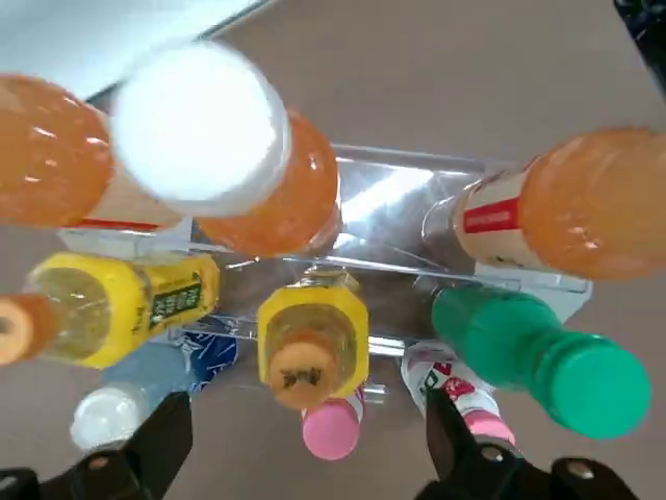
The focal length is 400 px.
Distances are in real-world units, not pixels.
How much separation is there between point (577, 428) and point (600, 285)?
363mm

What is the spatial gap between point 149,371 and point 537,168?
280 mm

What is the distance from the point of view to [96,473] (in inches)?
3.64

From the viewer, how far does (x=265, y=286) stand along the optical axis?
421mm

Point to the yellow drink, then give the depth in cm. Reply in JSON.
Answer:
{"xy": [309, 348], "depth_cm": 16.6}

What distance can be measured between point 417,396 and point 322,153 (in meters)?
0.292

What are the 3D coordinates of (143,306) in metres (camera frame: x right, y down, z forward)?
(-0.110, 0.032, 0.231)

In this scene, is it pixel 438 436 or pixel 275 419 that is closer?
pixel 438 436

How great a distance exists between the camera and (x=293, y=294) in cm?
21.8

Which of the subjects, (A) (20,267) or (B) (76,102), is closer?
(B) (76,102)

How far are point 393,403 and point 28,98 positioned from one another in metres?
0.445

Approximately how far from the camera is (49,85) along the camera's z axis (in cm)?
16.6

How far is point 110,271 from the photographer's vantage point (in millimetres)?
216

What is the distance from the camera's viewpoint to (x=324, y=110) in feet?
1.539

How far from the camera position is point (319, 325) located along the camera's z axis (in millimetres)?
189

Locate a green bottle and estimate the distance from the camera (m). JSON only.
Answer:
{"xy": [542, 354], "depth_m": 0.190}

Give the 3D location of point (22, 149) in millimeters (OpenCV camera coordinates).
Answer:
(-115, -38, 148)

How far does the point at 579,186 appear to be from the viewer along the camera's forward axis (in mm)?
155
